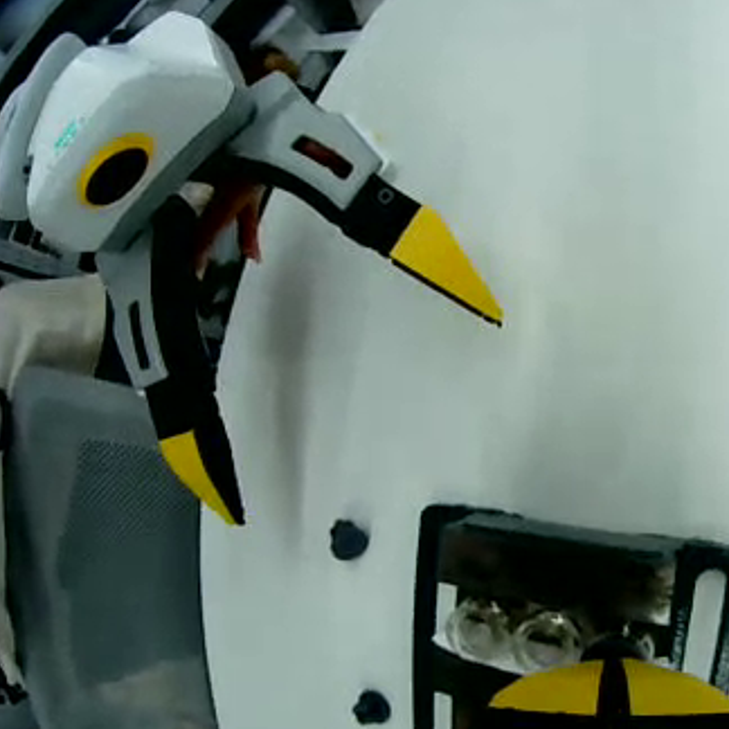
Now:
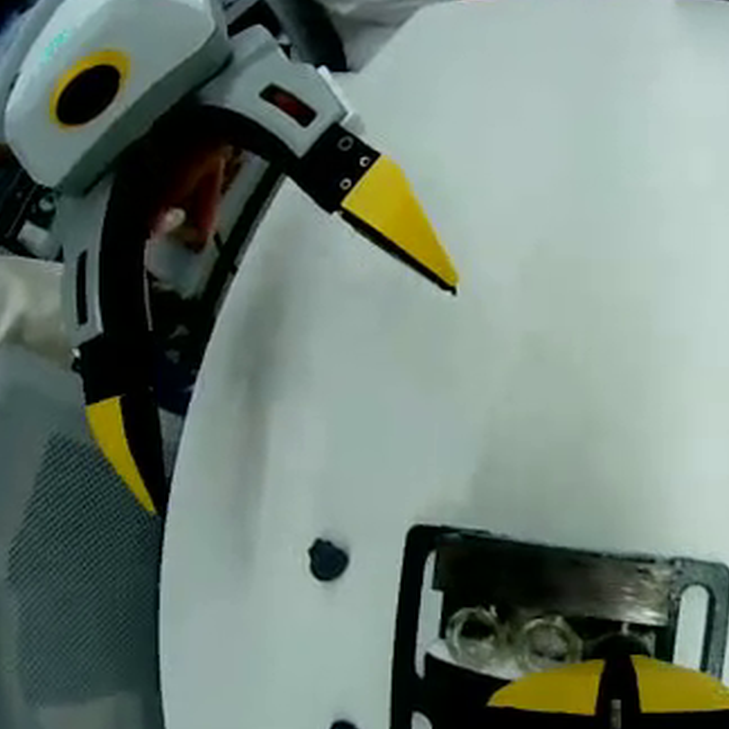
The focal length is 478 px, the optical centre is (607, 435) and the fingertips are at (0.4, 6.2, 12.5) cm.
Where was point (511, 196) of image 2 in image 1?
[525, 158]
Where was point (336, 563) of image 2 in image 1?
[357, 543]
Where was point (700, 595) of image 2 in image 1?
[717, 578]
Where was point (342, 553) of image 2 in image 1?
[362, 533]
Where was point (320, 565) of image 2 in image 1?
[341, 545]
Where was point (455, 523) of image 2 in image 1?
[469, 502]
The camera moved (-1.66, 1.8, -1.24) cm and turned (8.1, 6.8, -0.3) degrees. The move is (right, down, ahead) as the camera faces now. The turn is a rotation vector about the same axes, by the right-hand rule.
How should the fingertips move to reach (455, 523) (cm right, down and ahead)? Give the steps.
In image 1: (469, 502)
Lens distortion: small
Corrected for the turn = (469, 502) rotated by (-8.1, -6.8, 0.3) degrees = (399, 577)
Shift in x = 399 - 455 = -56 px
Pixels from centre = 399 - 607 = -208 px
Depth = (focal length · move right - pixels from centre · move ahead) / shift = (478 · (-1.66) - (-208) · (-1.24)) / (-56) = (-793.48 - 257.92) / (-56) = -1051.4 / (-56) = 18.8 cm
Right of the camera ≈ -6.3 cm
Down from the camera ≈ 3.6 cm
Offset = (right, down, depth) - fingertips = (-6.3, 3.6, 18.8) - (0.4, 6.2, 12.5) = (-6.7, -2.6, 6.3) cm
Is that point where the fingertips would close? no
